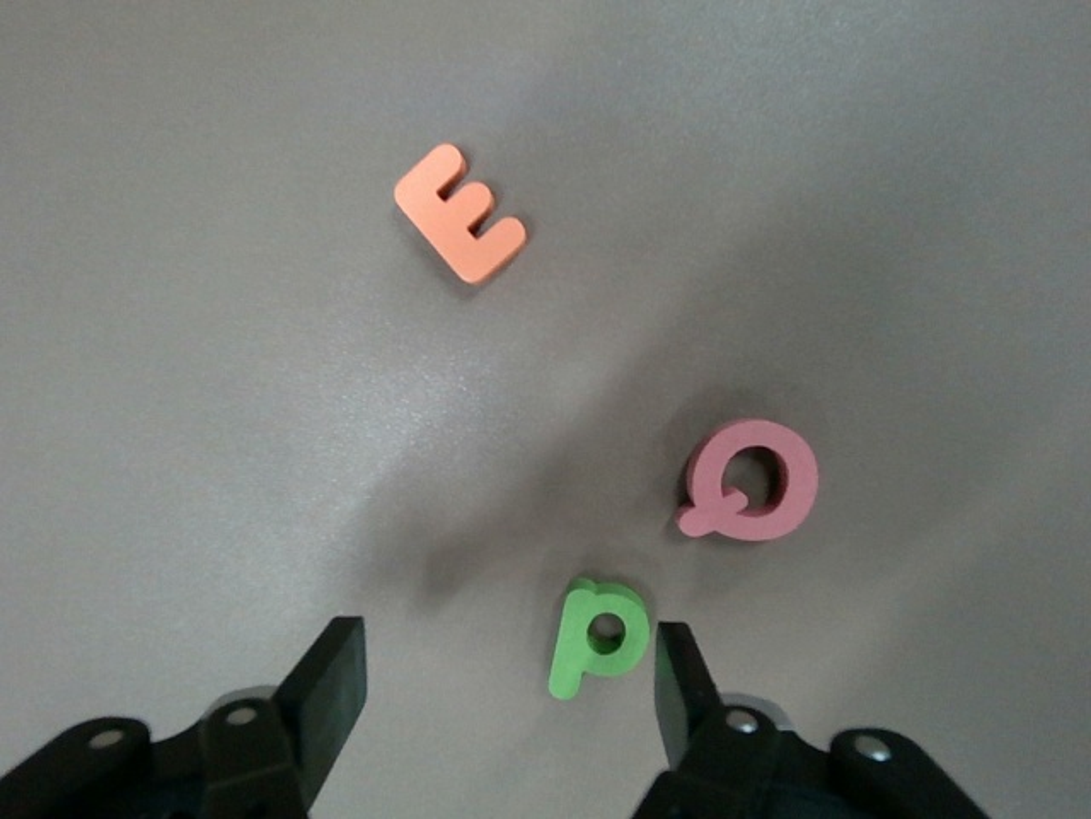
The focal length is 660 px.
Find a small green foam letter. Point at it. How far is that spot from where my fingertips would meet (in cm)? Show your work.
Where the fingertips would meet: pixel (509, 666), depth ~ 16.4 cm
Small green foam letter: pixel (588, 649), depth ~ 17.9 cm
Ahead = object depth - fingertip depth = 17.9 - 16.4 = 1.5 cm
Right of the fingertips ~ 2.1 cm
Down from the fingertips ~ 0.1 cm
Total distance = sqrt(ahead**2 + right**2 + down**2) = sqrt(1.5**2 + 2.1**2 + 0.1**2) = 2.6 cm
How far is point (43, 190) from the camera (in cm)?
17.1
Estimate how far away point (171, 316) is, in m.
0.175
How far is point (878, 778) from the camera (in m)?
0.095
